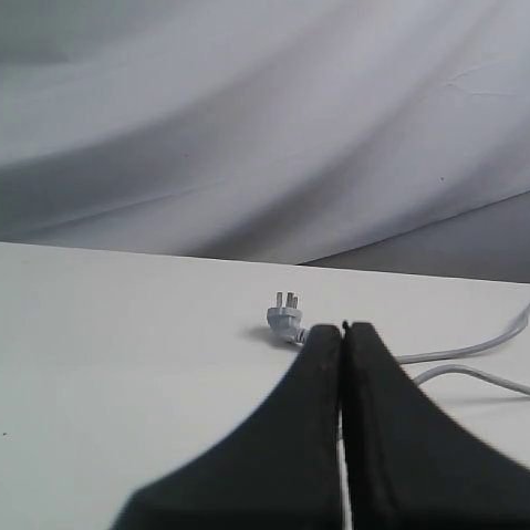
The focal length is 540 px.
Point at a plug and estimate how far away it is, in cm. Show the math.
Location: (284, 319)
Edges: (269, 324), (301, 315)
Size in pixels = √((301 − 269)² + (324 − 315)²) = 33 px
Physical size ≈ 3.3 cm
Distance = focal length × physical size ÷ size in pixels = 540 × 3.3 ÷ 33 = 54.0 cm
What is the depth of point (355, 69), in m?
0.850
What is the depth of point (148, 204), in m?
0.895
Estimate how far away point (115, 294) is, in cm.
60.9
